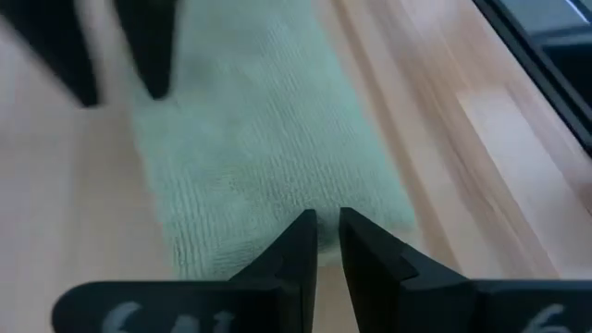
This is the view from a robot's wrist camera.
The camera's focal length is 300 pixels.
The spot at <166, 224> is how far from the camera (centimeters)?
14.5 centimeters
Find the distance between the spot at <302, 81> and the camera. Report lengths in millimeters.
180 millimeters
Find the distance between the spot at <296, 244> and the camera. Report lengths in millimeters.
75 millimeters
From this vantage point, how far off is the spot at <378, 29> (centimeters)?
21.3 centimeters
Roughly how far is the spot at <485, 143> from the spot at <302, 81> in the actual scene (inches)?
4.4 inches
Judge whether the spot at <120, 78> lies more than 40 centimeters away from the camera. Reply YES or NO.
NO
